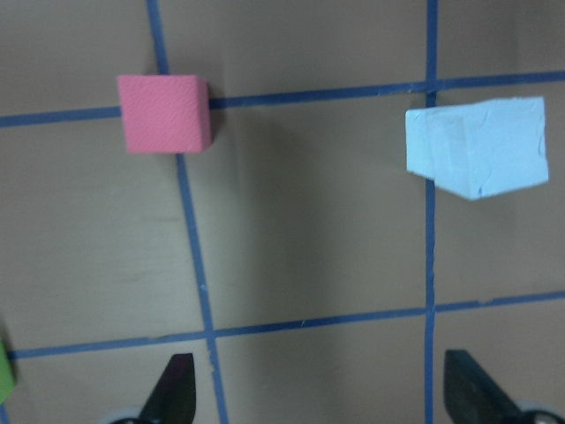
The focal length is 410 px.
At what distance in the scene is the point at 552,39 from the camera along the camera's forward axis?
38.2cm

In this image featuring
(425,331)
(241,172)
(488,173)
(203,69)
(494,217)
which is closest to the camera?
(488,173)

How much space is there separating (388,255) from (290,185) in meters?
0.127

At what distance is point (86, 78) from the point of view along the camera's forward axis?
366 millimetres

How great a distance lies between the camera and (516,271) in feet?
1.441

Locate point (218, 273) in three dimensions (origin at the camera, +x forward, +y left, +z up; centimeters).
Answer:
(41.9, 6.8, -6.1)

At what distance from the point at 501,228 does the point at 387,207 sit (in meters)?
0.124

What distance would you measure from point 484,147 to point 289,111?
17.4 centimetres

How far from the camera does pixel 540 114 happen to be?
28.3 cm

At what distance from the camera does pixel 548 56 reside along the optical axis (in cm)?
38.6

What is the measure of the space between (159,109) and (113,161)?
98mm

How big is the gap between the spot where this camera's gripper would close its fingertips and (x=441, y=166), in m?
0.231

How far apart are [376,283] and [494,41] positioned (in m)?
0.258

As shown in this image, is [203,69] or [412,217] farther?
[412,217]

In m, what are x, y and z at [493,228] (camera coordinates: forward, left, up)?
(0.425, -0.217, -0.015)

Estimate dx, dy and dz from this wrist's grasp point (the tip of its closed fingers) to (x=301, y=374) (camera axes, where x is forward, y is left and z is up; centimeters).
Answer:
(29.5, -0.6, -12.2)

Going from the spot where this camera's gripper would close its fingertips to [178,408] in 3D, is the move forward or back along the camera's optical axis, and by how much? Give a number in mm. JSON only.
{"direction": "back", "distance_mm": 35}

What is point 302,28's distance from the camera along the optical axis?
1.202 feet

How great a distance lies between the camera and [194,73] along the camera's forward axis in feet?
1.214

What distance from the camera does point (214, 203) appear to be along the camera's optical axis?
0.401 m

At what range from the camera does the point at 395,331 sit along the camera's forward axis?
44.8 cm

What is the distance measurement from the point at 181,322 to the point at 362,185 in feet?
0.774

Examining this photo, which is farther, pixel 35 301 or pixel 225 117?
pixel 35 301

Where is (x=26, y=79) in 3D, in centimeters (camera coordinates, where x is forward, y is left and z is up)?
(36.3, 23.0, 12.0)

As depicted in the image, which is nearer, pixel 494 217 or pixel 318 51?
pixel 318 51

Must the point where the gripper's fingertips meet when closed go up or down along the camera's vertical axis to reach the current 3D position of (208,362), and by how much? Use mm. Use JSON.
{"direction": "down", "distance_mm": 104}

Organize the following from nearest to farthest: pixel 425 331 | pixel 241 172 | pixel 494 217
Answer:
pixel 241 172, pixel 494 217, pixel 425 331
